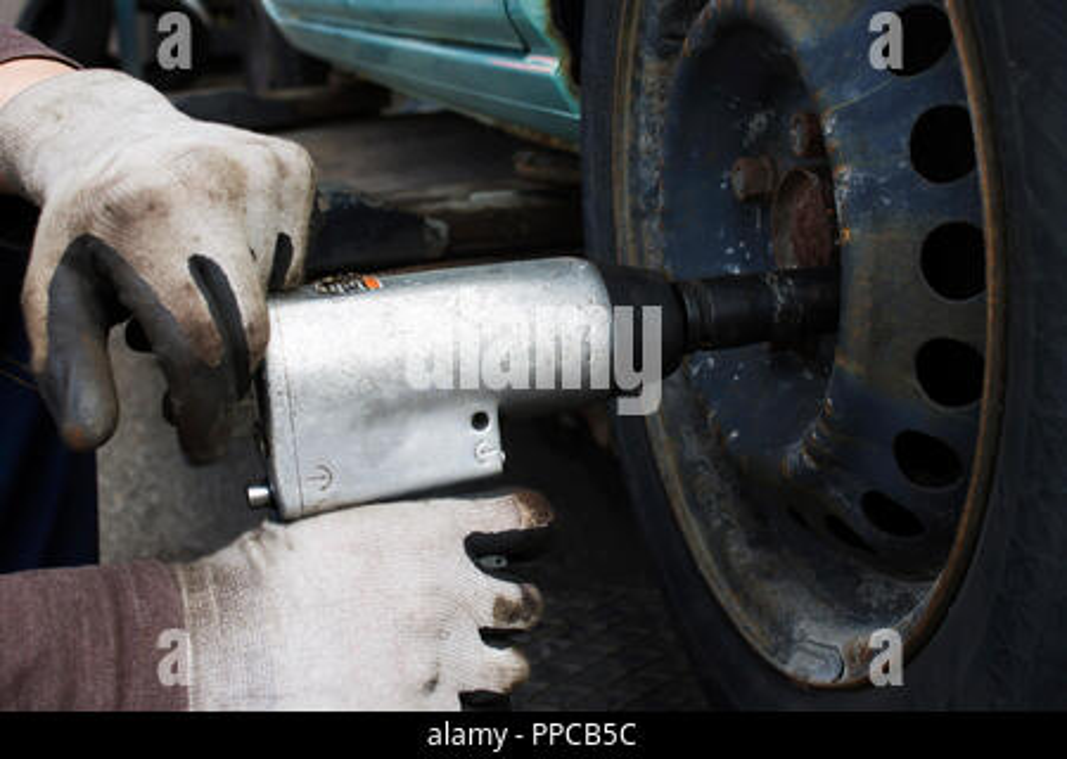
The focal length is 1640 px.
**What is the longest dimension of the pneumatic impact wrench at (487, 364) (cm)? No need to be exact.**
Judging from the image, the pneumatic impact wrench at (487, 364) is about 28 centimeters long.

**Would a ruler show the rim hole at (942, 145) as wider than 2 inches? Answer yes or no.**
No

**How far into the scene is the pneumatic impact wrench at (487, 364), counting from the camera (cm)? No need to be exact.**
The distance from the camera to the pneumatic impact wrench at (487, 364) is 78 centimeters.

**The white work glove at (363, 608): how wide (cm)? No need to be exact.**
The breadth of the white work glove at (363, 608) is about 9 centimeters.

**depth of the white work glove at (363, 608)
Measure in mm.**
In camera coordinates, the white work glove at (363, 608) has a depth of 740 millimeters.

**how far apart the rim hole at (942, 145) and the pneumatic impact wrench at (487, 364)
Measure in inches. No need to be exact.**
Between the rim hole at (942, 145) and the pneumatic impact wrench at (487, 364), the distance is 9 inches.

